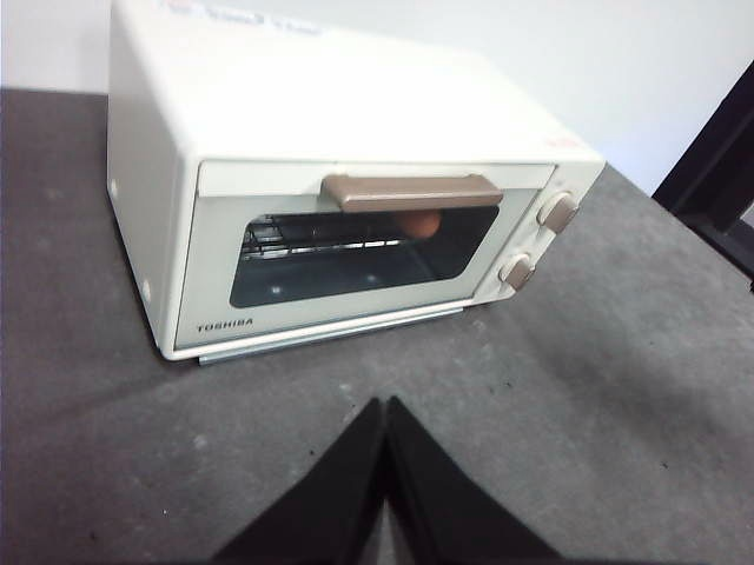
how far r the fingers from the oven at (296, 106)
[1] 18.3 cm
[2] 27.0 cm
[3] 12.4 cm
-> 2
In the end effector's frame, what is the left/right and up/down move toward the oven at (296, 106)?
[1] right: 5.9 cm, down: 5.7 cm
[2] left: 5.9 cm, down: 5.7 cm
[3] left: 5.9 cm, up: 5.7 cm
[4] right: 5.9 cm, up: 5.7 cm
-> 3
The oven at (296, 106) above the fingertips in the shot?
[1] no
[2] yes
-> 2
